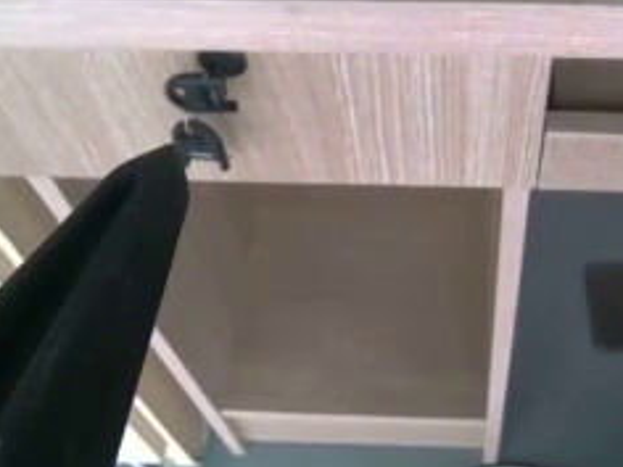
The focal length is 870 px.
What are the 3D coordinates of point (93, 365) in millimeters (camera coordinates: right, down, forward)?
(-24, 15, 102)

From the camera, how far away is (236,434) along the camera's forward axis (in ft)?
2.73

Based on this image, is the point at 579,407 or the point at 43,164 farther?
the point at 579,407

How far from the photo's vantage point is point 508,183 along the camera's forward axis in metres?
0.41

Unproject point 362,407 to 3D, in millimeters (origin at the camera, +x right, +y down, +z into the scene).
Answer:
(47, 154, 775)

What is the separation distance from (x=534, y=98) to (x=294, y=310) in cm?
50.2

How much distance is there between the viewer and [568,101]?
0.38 metres

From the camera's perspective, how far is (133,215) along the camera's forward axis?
0.373ft

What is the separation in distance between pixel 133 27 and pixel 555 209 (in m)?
0.73

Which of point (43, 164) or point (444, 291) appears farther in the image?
point (444, 291)

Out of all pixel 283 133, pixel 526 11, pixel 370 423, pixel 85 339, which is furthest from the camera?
pixel 370 423

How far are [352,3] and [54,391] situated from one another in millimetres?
241

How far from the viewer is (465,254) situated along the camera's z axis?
0.84m

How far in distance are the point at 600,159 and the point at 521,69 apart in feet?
0.23

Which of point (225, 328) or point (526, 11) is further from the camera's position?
point (225, 328)

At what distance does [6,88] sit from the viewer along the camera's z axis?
15.53 inches

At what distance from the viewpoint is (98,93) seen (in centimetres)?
39.0

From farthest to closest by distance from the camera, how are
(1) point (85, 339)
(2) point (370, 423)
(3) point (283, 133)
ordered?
(2) point (370, 423) → (3) point (283, 133) → (1) point (85, 339)

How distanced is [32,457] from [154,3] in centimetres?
25.9

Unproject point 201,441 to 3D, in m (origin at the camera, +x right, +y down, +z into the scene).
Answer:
(-0.102, 0.201, 0.869)

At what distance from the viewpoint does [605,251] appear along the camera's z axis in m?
0.92

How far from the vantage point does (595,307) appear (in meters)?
0.89

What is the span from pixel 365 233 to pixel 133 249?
0.76m
